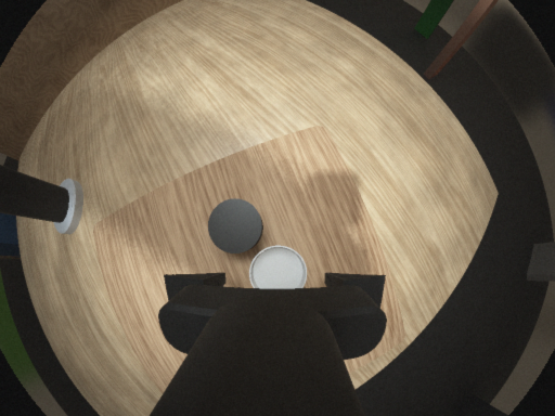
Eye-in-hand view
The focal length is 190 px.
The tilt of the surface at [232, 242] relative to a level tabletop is 0°.
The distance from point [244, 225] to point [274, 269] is 5 cm.
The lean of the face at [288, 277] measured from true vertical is 90°.
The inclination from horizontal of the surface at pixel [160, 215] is 0°.
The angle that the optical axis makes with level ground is 80°.
